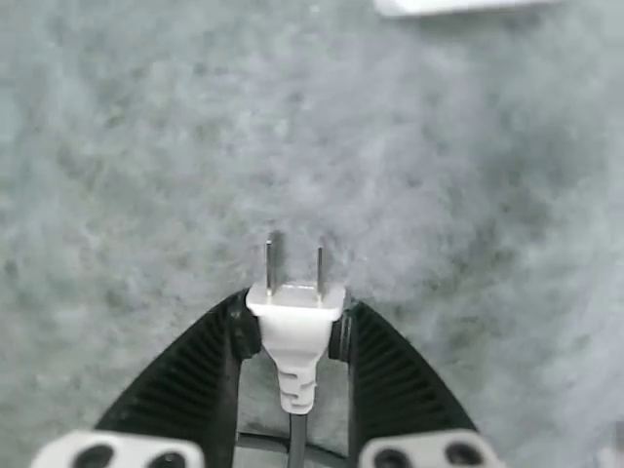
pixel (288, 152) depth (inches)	4.0
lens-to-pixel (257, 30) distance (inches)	3.6
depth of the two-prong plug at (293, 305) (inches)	4.2
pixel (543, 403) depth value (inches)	5.5
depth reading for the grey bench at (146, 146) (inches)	4.0
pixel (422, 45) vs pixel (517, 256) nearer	pixel (422, 45)
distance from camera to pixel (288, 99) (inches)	3.9
